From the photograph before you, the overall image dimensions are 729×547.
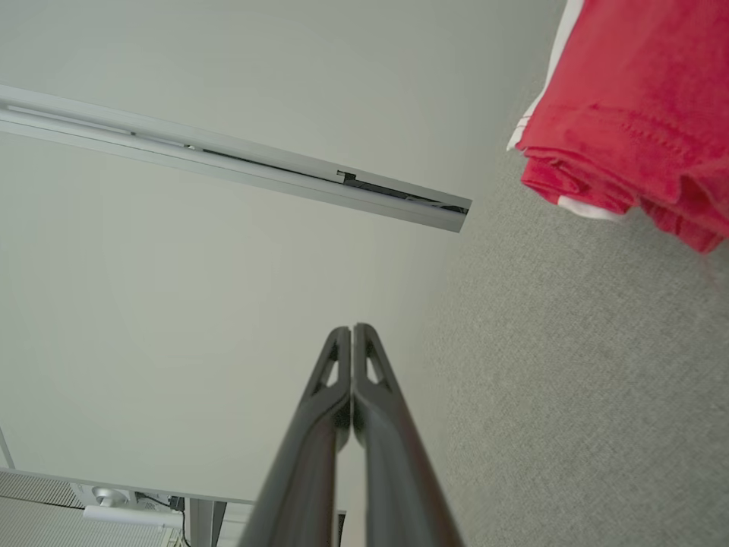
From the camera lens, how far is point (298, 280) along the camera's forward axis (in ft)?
2.46

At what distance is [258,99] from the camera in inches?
24.21

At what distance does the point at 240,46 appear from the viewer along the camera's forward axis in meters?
0.58

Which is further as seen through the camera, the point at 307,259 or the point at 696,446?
the point at 307,259

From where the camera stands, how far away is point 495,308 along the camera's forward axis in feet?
0.93

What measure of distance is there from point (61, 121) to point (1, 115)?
3.98 inches

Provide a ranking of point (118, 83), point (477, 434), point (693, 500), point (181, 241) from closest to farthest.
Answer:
point (693, 500) < point (477, 434) < point (118, 83) < point (181, 241)

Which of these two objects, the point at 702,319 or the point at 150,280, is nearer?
the point at 702,319

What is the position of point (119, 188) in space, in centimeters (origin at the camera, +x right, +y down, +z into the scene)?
(-43.6, -15.2, 65.6)

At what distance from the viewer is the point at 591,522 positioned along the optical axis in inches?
6.41

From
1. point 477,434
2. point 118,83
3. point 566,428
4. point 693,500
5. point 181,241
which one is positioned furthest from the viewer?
point 181,241

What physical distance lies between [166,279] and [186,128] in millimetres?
293

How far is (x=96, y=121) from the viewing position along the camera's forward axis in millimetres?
612

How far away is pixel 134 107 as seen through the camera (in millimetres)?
606

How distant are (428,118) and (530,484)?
58.0 cm

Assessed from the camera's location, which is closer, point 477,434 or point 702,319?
point 702,319

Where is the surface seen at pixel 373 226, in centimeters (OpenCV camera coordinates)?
(1.5, -8.7, 71.3)

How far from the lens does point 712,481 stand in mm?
125

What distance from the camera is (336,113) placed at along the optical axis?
2.074 ft

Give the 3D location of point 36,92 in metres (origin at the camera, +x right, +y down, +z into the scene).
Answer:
(-0.526, -0.293, 0.583)

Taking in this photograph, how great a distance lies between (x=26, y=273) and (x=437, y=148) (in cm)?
82.9

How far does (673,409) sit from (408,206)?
594 millimetres

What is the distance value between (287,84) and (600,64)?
556mm
